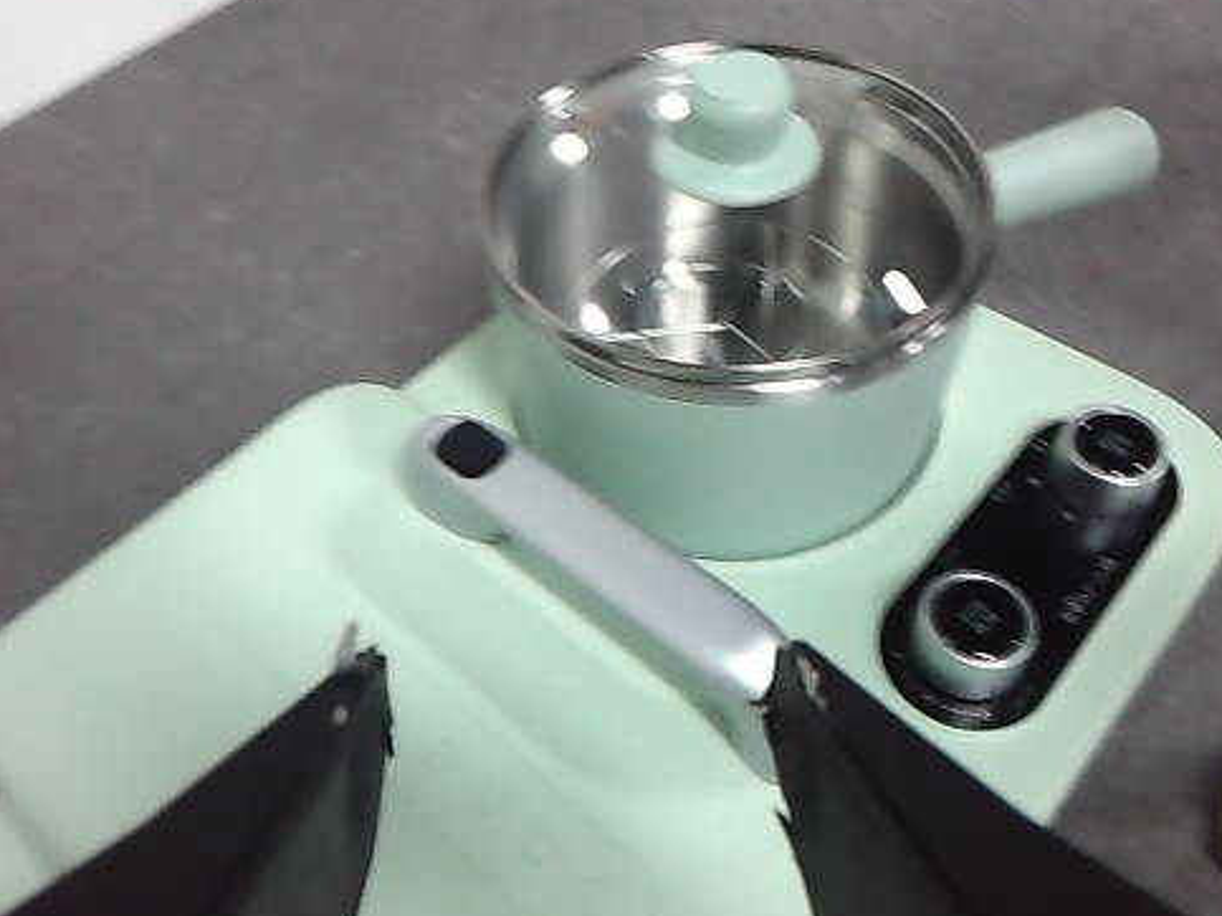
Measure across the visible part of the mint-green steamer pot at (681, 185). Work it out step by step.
Real size: about 17.5 cm
Edges: (752, 555), (844, 62)
Size in the image = sqrt((844 - 752)^2 + (555 - 62)^2) = 502 px
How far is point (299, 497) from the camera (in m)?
0.365
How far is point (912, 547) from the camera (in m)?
0.376
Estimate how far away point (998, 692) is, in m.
0.331
